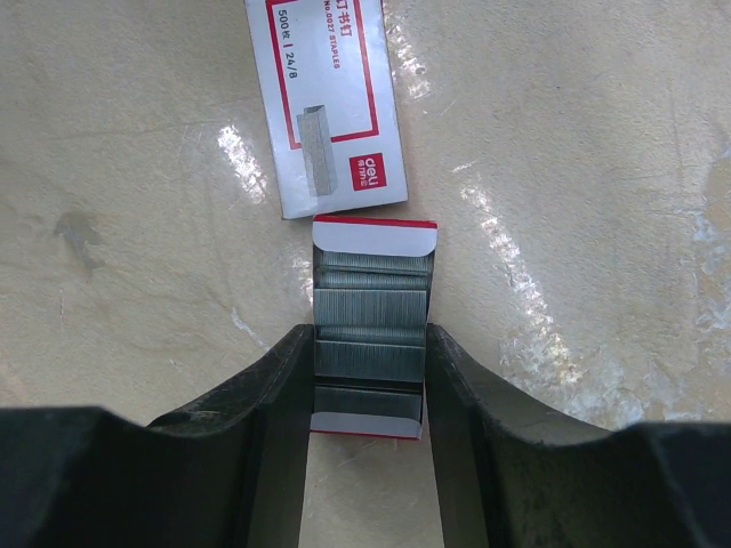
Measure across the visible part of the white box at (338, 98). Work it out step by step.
True size ≈ 3.8 cm
Edge pixels: (266, 109), (392, 90)
Apparent size = √((392 - 266)² + (109 - 90)²) = 127 px
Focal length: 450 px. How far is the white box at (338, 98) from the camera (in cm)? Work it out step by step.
Depth = focal length · true size / apparent size = 450 · 3.8 / 127 = 13.5 cm
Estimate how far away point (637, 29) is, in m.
0.134
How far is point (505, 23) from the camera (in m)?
0.135
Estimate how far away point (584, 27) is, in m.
0.134
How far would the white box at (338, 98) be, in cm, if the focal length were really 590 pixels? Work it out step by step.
Depth = focal length · true size / apparent size = 590 · 3.8 / 127 = 17.7 cm
